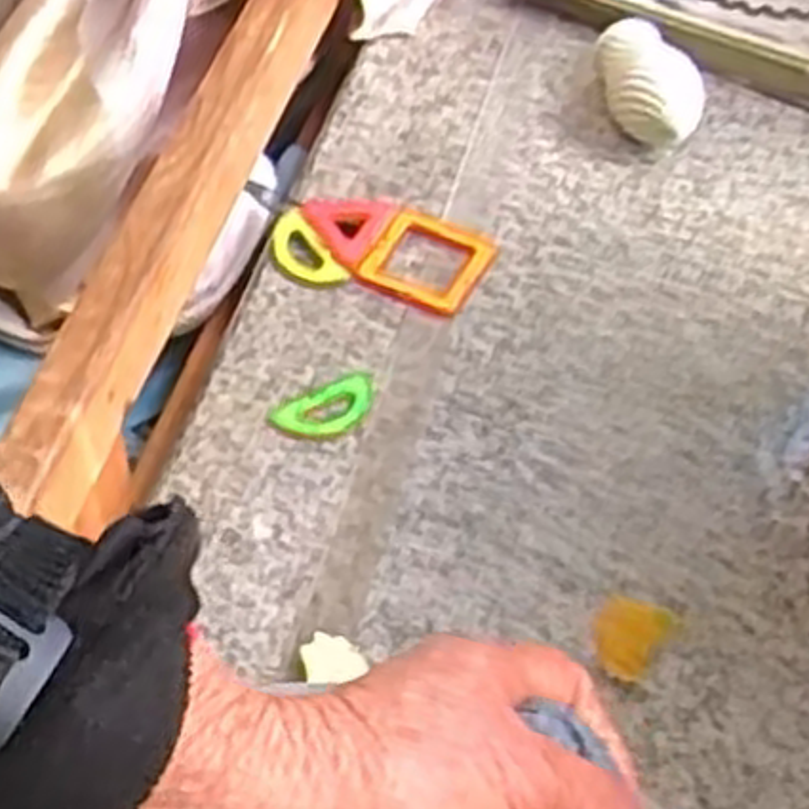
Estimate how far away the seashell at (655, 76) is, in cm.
74.9
